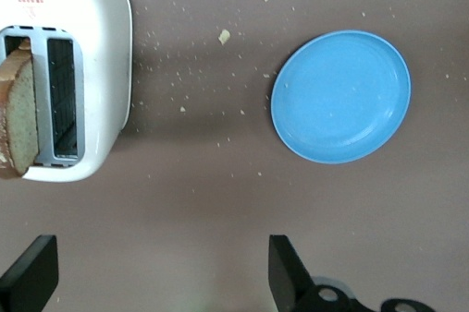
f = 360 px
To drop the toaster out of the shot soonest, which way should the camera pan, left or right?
right
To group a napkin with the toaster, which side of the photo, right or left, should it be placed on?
left
